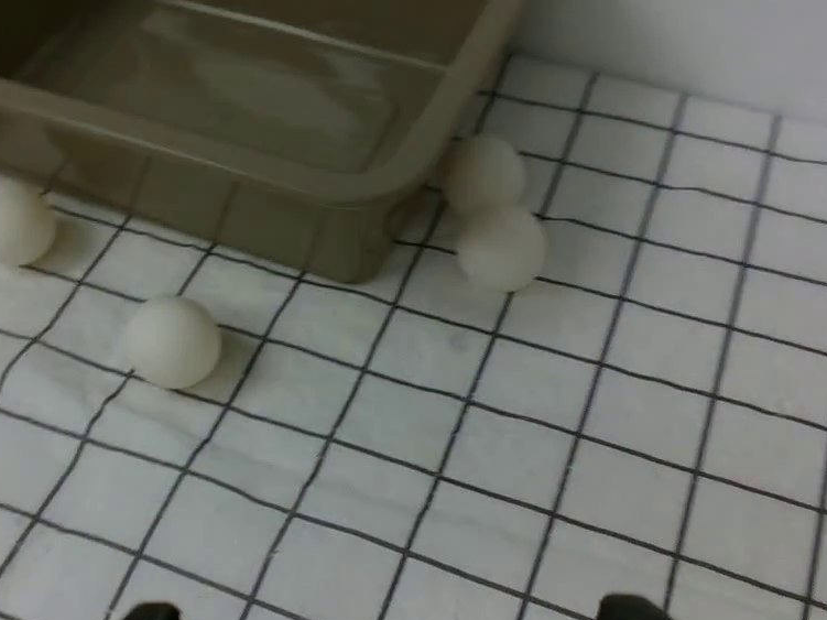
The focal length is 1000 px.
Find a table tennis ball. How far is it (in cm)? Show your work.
Pixel: (486, 177)
Endpoints: (445, 182), (522, 163)
Size in pixels = √((522 − 445)² + (182 − 163)²) = 79 px
True size ≈ 3.9 cm
Depth = focal length × true size ÷ size in pixels = 1000 × 3.9 ÷ 79 = 49.4 cm
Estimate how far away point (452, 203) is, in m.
0.50
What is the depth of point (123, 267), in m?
0.49
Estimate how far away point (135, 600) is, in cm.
38.2
